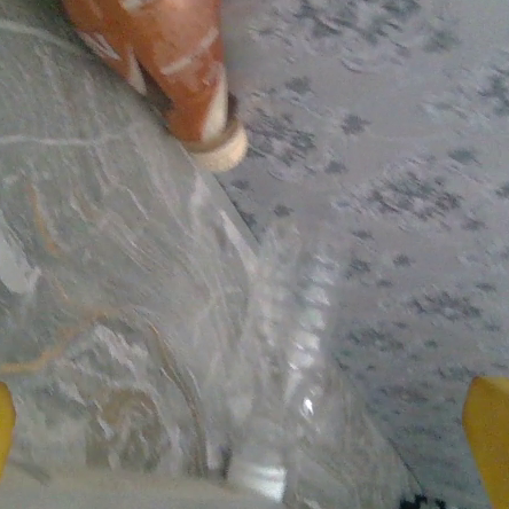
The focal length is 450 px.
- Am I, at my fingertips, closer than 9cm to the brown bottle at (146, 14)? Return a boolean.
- False
